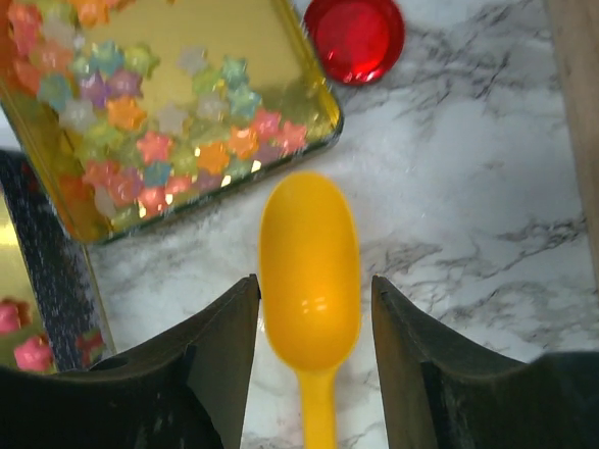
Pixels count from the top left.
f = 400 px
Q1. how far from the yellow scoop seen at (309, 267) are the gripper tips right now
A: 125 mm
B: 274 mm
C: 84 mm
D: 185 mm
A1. C: 84 mm

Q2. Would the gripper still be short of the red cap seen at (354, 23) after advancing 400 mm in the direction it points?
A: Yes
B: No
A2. B: No

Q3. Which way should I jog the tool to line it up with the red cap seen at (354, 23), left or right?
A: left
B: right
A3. B: right

